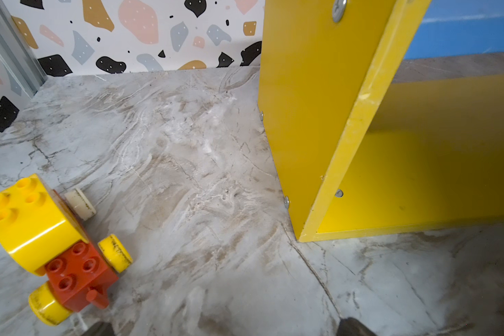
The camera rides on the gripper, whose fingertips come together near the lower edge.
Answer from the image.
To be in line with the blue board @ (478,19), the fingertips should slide 83 mm right.
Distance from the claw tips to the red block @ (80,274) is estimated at 110 mm.
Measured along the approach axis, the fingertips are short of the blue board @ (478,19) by 31 mm.
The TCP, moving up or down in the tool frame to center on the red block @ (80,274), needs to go 21 mm down.
